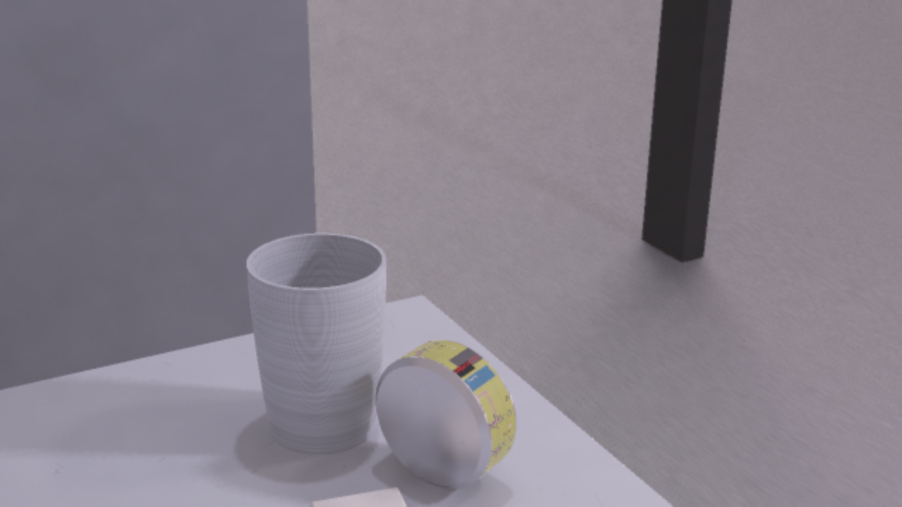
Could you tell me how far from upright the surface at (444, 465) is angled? ~0°.
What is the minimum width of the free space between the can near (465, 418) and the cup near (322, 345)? ~0.014 meters.
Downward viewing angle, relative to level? ~24°.
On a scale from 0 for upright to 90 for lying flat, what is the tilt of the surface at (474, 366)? ~63°.
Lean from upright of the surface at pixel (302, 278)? ~2°.
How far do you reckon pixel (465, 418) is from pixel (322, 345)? ~0.098 meters.
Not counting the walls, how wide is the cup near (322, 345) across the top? ~0.081 meters.
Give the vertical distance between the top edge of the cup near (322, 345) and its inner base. ~0.116 meters.
